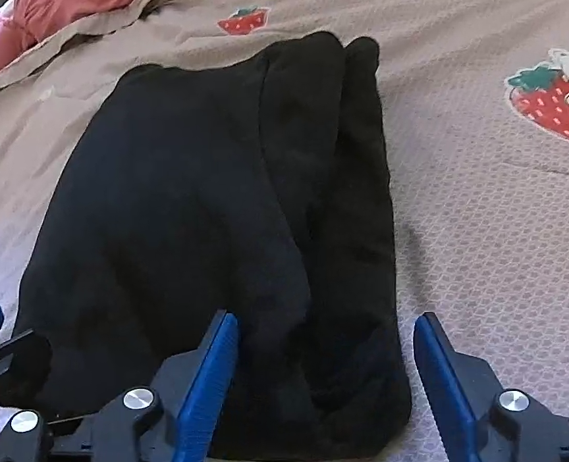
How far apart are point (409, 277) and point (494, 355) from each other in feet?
0.17

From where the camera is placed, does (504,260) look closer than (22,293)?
Yes

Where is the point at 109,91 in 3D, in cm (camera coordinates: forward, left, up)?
(36.8, 18.1, 13.9)

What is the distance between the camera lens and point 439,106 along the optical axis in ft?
0.72

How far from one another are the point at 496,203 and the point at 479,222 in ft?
0.05

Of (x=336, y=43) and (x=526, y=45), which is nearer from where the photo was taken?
(x=336, y=43)

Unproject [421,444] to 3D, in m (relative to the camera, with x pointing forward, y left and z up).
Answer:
(0.127, -0.048, -0.079)

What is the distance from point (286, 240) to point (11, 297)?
0.814 feet

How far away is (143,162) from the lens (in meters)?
0.19

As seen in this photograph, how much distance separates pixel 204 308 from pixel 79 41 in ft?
1.82

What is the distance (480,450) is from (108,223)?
0.16 meters

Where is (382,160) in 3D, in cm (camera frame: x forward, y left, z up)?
(17.6, -4.4, 3.2)

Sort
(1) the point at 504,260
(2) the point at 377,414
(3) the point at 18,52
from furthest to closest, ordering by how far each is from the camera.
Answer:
(3) the point at 18,52 > (1) the point at 504,260 > (2) the point at 377,414

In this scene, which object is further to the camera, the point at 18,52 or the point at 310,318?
the point at 18,52

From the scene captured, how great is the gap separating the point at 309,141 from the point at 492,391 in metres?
0.13

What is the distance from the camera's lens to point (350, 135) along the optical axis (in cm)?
17.8

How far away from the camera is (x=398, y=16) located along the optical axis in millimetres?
285

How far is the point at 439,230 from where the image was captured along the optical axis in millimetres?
176

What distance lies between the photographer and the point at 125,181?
0.595ft

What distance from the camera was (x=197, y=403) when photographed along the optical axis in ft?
0.27

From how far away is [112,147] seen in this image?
0.21m

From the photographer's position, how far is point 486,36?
23.9 centimetres

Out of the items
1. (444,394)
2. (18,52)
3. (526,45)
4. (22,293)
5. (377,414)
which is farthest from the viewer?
(18,52)
